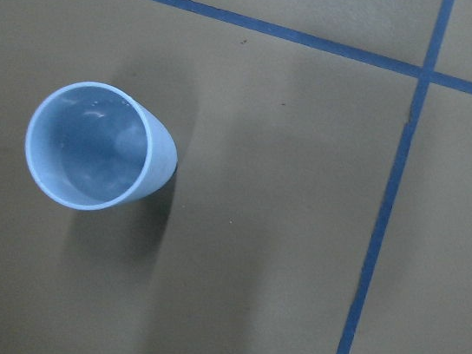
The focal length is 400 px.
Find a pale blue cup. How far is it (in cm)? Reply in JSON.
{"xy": [100, 153], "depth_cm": 31.3}
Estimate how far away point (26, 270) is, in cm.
34.6
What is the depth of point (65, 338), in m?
0.34
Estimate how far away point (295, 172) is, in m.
0.34
